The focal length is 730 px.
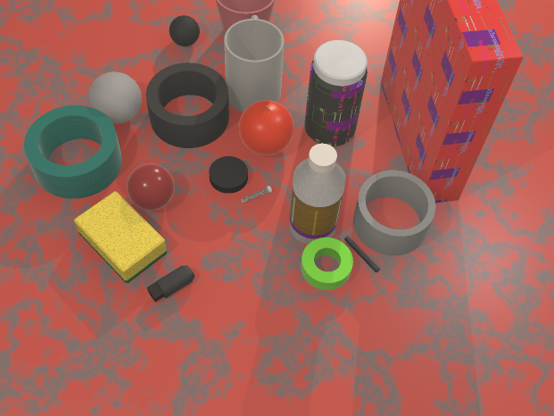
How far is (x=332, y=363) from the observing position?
813 mm

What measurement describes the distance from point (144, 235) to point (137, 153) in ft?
0.476

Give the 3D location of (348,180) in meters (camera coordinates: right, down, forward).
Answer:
(0.092, -0.035, 0.945)

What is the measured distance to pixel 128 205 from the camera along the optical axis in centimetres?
87.5

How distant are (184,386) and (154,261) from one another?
0.512 ft

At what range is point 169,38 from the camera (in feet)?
3.492

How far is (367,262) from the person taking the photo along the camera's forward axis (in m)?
0.877

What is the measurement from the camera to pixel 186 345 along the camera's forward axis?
819 millimetres

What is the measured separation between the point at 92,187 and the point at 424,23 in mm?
440

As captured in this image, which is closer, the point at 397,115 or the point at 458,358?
the point at 458,358

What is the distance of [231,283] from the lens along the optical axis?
2.826 ft

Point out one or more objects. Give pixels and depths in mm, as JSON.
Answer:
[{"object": "ball", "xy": [150, 187], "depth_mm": 867}]

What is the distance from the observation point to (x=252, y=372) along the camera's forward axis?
2.641 feet

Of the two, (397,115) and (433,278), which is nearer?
(433,278)

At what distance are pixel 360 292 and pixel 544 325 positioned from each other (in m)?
0.218

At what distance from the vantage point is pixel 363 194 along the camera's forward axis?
877mm

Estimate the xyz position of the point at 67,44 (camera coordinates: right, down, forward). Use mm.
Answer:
(-296, -232, 1051)
